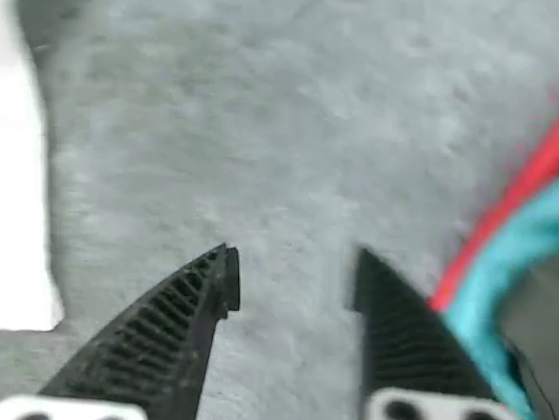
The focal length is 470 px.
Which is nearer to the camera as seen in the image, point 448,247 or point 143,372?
point 143,372

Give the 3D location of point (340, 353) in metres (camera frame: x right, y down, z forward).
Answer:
(0.030, 0.072, 0.239)

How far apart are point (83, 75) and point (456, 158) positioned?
165mm

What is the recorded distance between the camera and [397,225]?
0.219 meters

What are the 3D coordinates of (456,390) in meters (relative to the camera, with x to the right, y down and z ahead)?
(0.031, 0.032, 0.086)

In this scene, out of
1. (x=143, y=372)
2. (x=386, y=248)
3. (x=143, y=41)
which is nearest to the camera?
(x=143, y=372)

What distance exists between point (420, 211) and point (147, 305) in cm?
14.8

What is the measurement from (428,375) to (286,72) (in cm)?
14.2

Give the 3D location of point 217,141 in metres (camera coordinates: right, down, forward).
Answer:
(-0.027, -0.030, 0.205)

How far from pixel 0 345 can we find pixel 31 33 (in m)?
0.151

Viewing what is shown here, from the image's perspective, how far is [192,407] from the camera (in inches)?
3.96

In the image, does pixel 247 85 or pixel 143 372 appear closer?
pixel 143 372

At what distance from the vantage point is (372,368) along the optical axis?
0.091 meters

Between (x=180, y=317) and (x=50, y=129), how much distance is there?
0.454 ft

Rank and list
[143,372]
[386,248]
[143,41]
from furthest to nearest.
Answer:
[386,248], [143,41], [143,372]

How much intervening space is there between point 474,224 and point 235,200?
110 mm

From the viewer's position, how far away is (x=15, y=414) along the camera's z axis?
75 millimetres

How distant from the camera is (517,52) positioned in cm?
19.8

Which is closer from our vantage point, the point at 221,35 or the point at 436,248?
the point at 221,35

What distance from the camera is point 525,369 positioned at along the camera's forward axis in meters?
0.188

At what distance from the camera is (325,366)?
0.241 meters

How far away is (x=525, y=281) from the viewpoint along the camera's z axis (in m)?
0.190

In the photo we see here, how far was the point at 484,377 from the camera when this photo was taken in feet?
0.292
